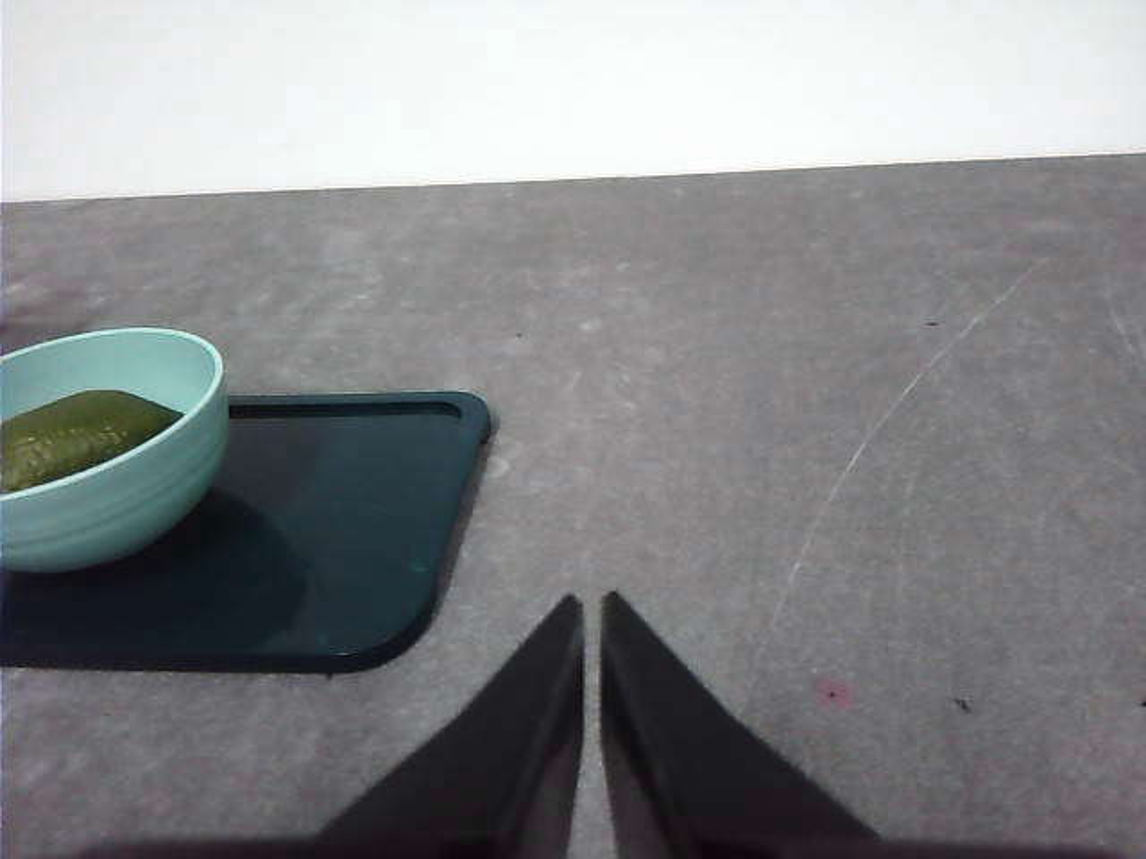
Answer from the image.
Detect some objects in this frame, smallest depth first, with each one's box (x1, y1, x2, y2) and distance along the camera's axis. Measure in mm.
- light green bowl: [0, 327, 227, 573]; 275 mm
- black tray: [0, 394, 491, 673]; 315 mm

